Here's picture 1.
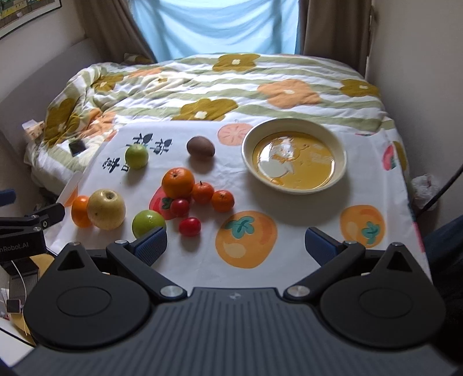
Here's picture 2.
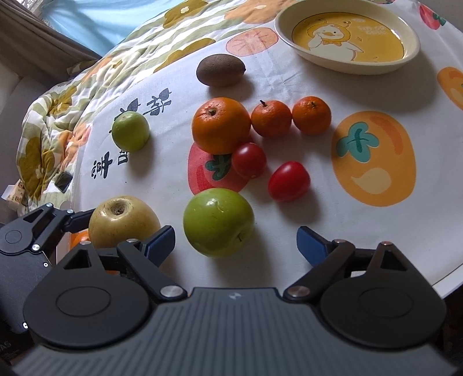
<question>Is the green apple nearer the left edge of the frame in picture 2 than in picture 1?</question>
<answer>no</answer>
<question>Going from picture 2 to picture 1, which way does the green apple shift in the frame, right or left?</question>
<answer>left</answer>
